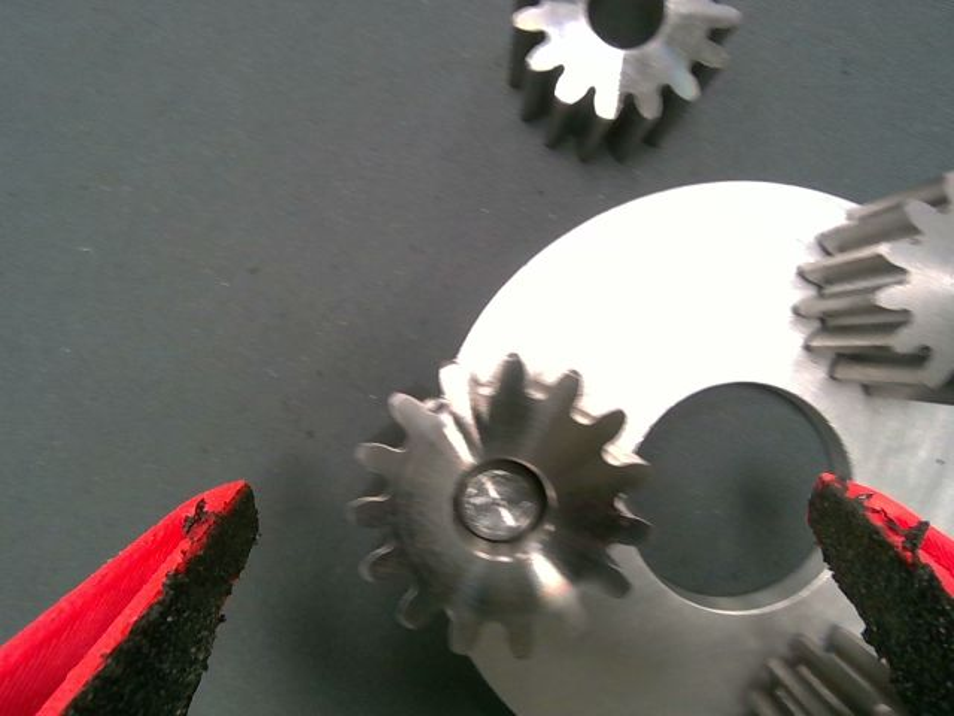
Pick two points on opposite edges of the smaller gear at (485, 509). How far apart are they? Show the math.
Real size: about 4.9 cm
Opposite edges: (371, 579), (622, 426)
Size in pixels = sqrt((622 - 371)^2 + (579 - 426)^2) = 294 px
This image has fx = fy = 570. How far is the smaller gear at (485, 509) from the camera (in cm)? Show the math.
Distance = focal length * real size / size in pixels = 570 * 4.9 / 294 = 9.5 cm
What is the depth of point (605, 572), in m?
0.10
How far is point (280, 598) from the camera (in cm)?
13.3
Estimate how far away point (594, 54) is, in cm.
10.8
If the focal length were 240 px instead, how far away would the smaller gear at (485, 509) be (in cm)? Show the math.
Distance = focal length * real size / size in pixels = 240 * 4.9 / 294 = 4.0 cm
